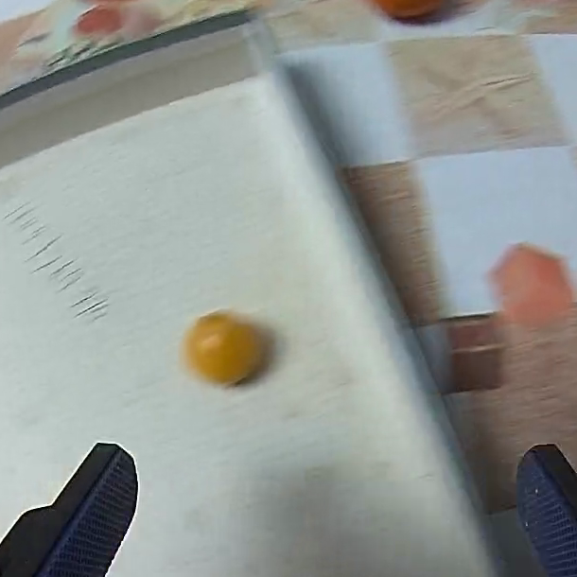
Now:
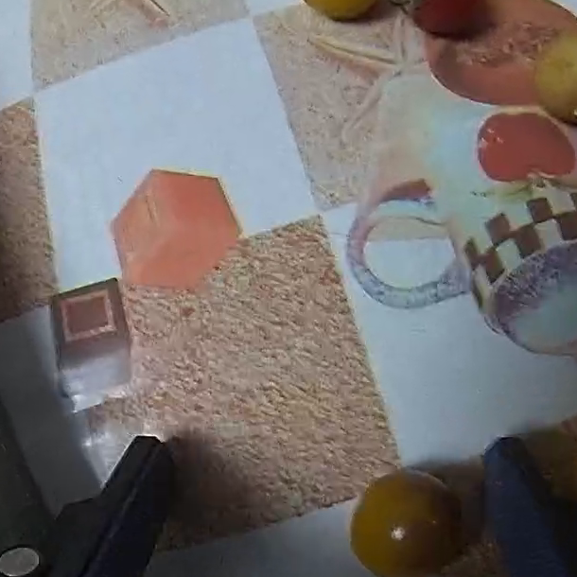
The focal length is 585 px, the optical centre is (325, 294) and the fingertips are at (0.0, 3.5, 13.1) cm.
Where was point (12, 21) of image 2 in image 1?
[375, 89]
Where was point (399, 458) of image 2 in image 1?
out of view
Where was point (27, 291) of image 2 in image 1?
[418, 312]
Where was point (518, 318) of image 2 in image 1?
out of view
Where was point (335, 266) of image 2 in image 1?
out of view
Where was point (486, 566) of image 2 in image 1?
out of view
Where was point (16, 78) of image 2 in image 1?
[391, 141]
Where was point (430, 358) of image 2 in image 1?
out of view
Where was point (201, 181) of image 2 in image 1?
[552, 257]
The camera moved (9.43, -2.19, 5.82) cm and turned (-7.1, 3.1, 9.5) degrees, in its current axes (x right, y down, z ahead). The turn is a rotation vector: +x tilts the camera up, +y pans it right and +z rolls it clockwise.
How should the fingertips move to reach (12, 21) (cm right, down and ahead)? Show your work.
In image 1: (375, 89)
Lens distortion: too large to triangulate
Depth by eye ≈ 15.5 cm
Right of the camera ≈ -10.2 cm
Down from the camera ≈ -8.9 cm
Offset = (right, down, depth) - fingertips = (-10.2, -8.9, 15.5) - (0.0, 3.5, 13.1) = (-10.2, -12.4, 2.4) cm
Between the fingers? no
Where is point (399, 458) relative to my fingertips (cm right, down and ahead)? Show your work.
In image 1: out of view, so can't triangulate
Depth by eye ≈ 12.3 cm
Right of the camera ≈ 1.6 cm
Down from the camera ≈ 3.6 cm
Offset = (right, down, depth) - fingertips = (1.6, 3.6, 12.3) - (0.0, 3.5, 13.1) = (1.6, 0.1, -0.8) cm
Between the fingers? yes
